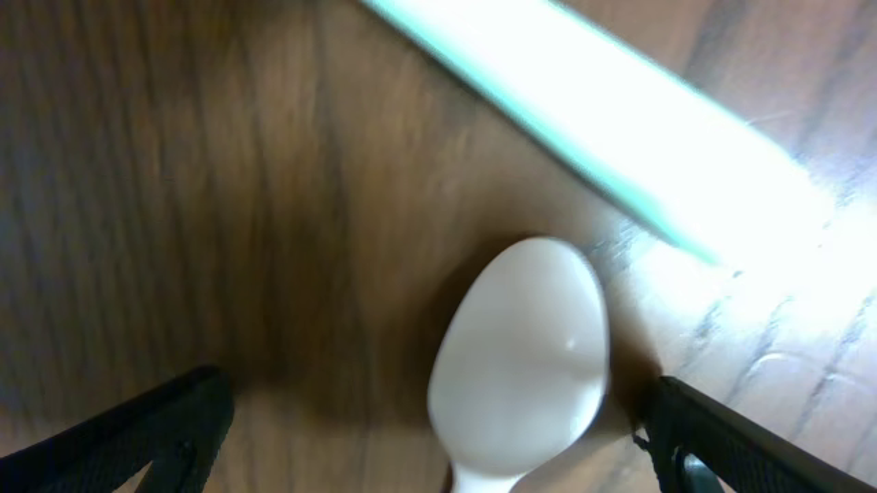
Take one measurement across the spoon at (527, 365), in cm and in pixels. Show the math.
True span: about 3.5 cm
Edge pixels: (435, 365), (606, 365)
Span in the image = 606 - 435 = 171 px
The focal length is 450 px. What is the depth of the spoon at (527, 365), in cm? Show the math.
Distance from the camera = focal length * true span / span in the image = 450 * 3.5 / 171 = 9.2 cm
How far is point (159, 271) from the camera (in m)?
0.09
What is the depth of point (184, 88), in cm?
7.9
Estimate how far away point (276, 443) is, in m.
0.10
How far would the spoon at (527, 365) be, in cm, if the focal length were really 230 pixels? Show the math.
Distance from the camera = focal length * true span / span in the image = 230 * 3.5 / 171 = 4.7 cm
